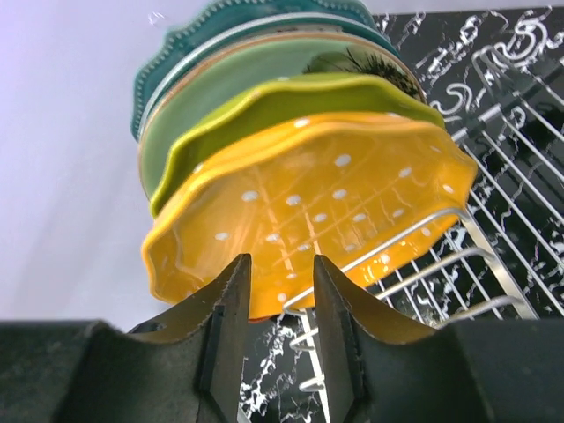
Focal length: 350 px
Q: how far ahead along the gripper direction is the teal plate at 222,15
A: Approx. 0.130 metres.
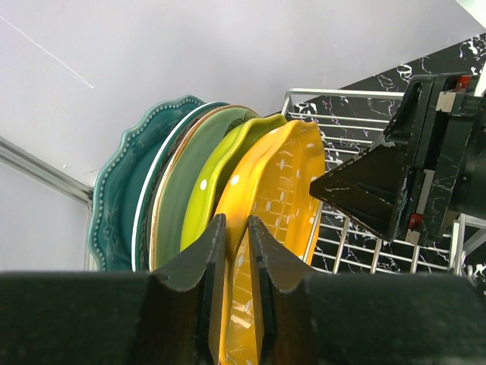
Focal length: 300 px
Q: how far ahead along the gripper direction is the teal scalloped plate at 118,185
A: Approx. 0.058 metres.
